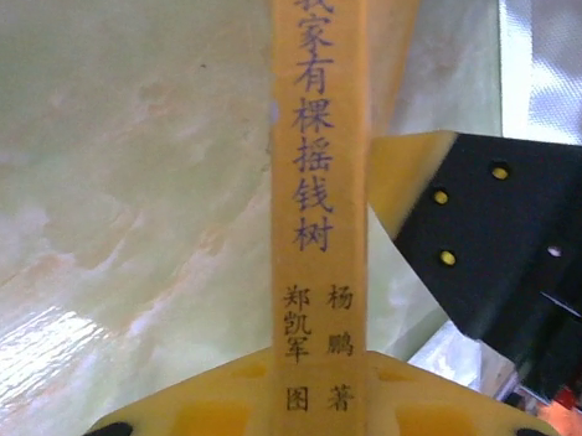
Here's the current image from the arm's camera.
Input: How far does the spot at pixel (x=572, y=356) lie from the point of view of this shot in m?
Output: 0.126m
Input: what depth is the spot at pixel (x=554, y=299) at
[m]
Output: 0.126m
Input: What's the distance from my viewpoint to the spot at pixel (x=147, y=88) in m?
Output: 0.133m
